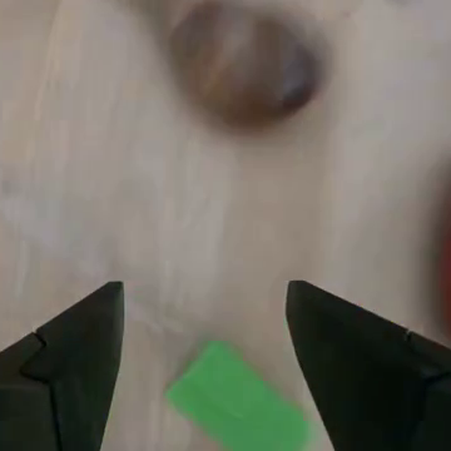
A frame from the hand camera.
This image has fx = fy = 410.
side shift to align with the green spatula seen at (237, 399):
right by 2 cm
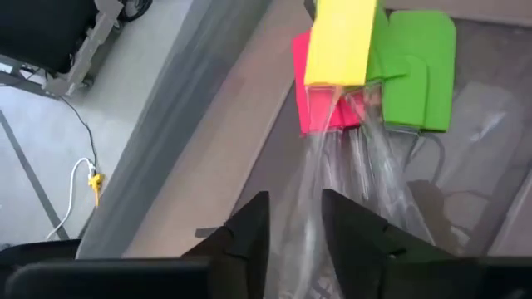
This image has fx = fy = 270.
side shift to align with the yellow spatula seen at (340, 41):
right by 2 cm
